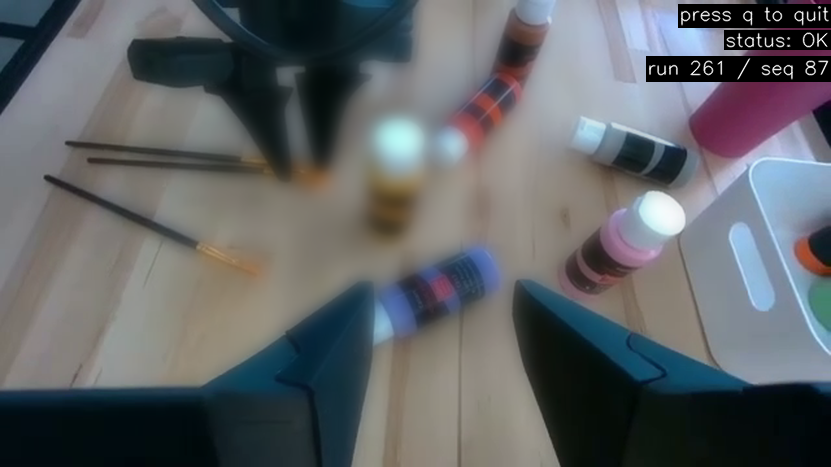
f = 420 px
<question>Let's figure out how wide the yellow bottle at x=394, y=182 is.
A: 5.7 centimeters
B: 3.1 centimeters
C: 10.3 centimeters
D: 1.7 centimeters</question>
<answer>B</answer>
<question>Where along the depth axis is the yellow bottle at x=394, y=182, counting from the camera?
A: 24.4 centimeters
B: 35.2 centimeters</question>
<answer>A</answer>
